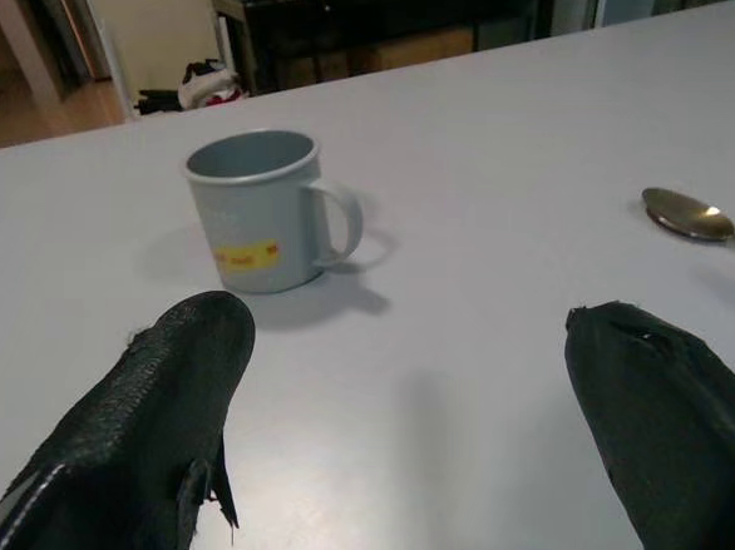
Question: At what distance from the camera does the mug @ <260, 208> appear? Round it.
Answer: about 27 cm

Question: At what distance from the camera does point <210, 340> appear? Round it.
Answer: about 8 cm

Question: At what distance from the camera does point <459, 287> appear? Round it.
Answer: about 29 cm

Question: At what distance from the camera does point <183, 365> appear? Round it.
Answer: about 7 cm

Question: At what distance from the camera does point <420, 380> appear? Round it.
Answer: about 24 cm

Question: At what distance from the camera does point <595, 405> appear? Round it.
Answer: about 9 cm

